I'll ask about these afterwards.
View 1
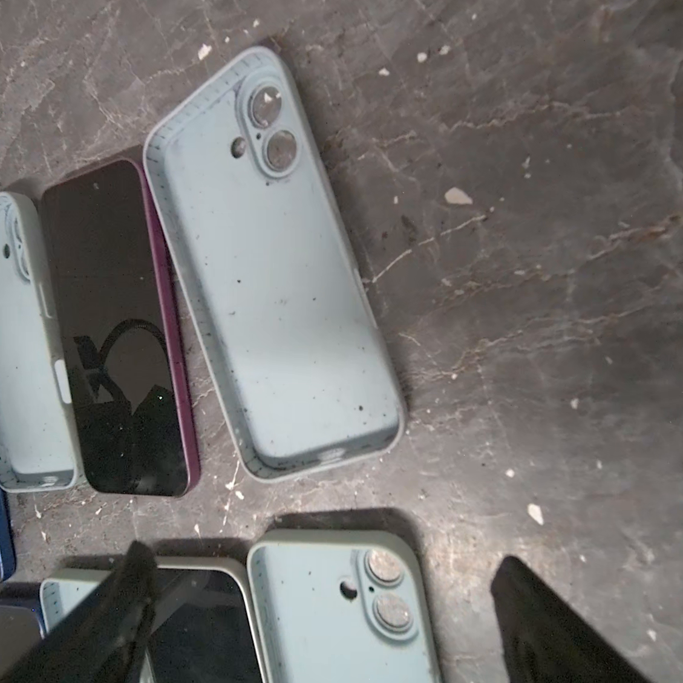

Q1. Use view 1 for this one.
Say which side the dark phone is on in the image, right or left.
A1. left

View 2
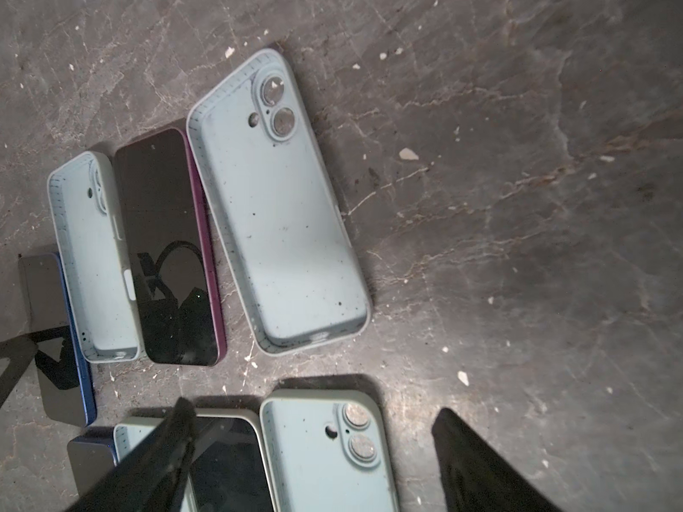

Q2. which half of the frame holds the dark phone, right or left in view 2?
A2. left

